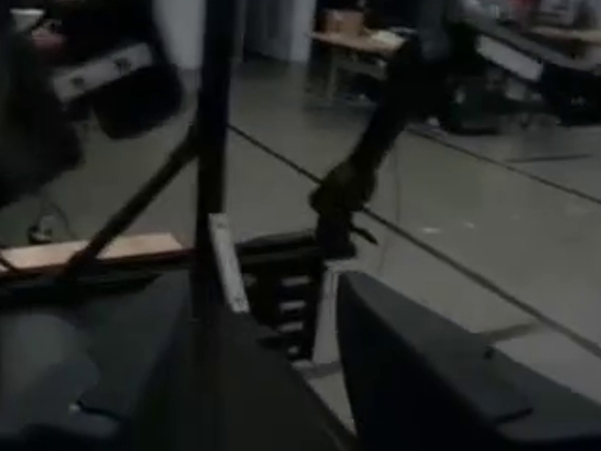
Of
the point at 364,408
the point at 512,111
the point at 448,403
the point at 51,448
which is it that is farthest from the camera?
the point at 512,111

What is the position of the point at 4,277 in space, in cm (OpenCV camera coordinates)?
(-43.1, 7.8, 83.6)

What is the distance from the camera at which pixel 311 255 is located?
104.3cm

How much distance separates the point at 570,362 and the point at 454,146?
10.060 feet

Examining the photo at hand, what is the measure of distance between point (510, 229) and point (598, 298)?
780 millimetres

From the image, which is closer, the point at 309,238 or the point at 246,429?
the point at 246,429

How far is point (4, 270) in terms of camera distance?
0.851 m

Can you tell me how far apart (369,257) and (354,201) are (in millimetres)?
2168

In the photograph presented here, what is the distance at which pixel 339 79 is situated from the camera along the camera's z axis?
6.032 metres

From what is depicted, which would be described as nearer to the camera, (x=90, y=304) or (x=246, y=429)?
(x=246, y=429)

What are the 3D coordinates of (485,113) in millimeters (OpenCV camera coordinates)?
(1646, -1020, 5695)

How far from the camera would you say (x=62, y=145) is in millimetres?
243

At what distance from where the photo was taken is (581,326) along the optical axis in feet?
8.870

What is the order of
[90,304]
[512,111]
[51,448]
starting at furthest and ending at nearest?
[512,111] → [90,304] → [51,448]

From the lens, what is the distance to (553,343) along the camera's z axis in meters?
2.548

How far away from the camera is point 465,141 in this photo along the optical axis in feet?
17.833

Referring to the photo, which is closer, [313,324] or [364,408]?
[364,408]

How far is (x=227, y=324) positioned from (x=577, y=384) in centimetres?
186.8

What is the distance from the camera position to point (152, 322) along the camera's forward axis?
0.080m

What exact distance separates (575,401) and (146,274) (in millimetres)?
884

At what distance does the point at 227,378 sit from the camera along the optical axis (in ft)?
2.365

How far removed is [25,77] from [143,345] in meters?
0.192

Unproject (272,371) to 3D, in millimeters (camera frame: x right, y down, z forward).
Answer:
(-36, 176, 745)
